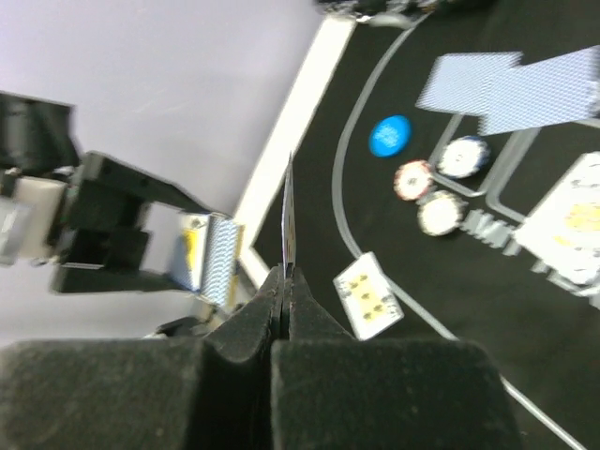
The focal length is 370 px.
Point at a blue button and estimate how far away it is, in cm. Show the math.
Pixel: (390, 136)
Edges: (390, 117), (390, 156)
Size in the image = 156 - 117 = 39 px
Actual size ~ 4.9 cm
Depth = focal length * actual size / size in the image = 370 * 4.9 / 39 = 46.5 cm
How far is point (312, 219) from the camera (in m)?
0.532
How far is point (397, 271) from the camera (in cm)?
40.6
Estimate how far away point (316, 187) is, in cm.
54.0
